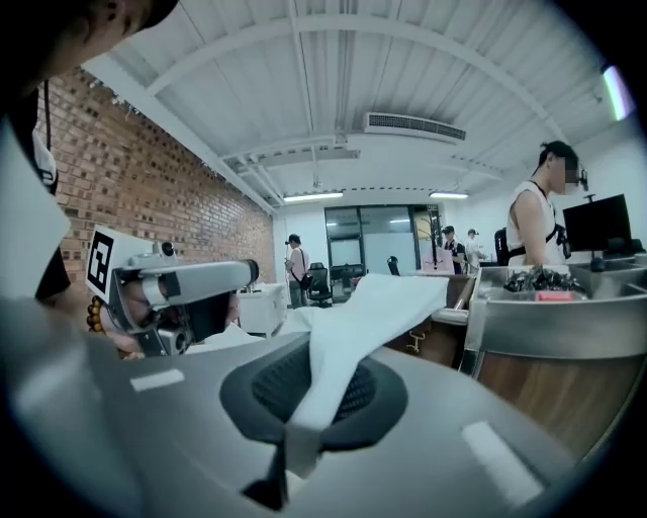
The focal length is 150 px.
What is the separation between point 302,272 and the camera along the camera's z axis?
2922mm

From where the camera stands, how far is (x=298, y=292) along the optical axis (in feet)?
9.61

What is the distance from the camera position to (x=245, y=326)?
94.65 inches

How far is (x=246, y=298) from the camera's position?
243.3 centimetres

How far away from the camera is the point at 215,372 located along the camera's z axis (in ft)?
0.16

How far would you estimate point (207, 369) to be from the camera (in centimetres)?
4.8

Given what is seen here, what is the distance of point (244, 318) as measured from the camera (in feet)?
7.92
